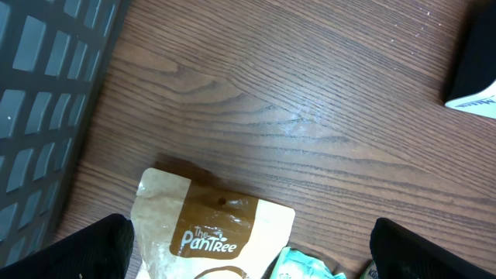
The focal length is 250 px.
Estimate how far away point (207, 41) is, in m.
0.24
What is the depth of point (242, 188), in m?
0.26
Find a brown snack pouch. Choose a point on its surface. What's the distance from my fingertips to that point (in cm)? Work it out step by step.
Where the fingertips would meet: pixel (246, 229), depth: about 9.5 cm
Brown snack pouch: pixel (212, 232), depth: about 22.7 cm
Ahead = object depth - fingertip depth = 22.7 - 9.5 = 13.2 cm
Right of the fingertips: about -3.2 cm
Down from the fingertips: about 5.0 cm
Distance = sqrt(ahead^2 + right^2 + down^2) = sqrt(13.2^2 + (-3.2)^2 + 5.0^2) = 14.5 cm
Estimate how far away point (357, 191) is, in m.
0.27
